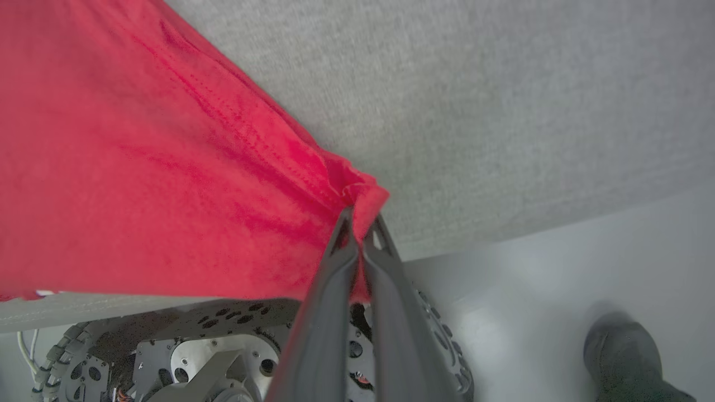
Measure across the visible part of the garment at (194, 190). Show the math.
True span ≈ 12.9 cm
Endpoints: (194, 30), (194, 295)
Span in pixels = 295 − 30 = 265 px
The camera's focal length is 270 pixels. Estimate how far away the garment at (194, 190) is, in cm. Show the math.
Distance = focal length × true span ÷ span in pixels = 270 × 12.9 ÷ 265 = 13.1 cm
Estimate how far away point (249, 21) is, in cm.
11.4
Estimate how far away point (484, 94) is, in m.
0.11
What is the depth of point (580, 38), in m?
0.10
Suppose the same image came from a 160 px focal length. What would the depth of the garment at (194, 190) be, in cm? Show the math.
Distance = focal length × true span ÷ span in pixels = 160 × 12.9 ÷ 265 = 7.8 cm
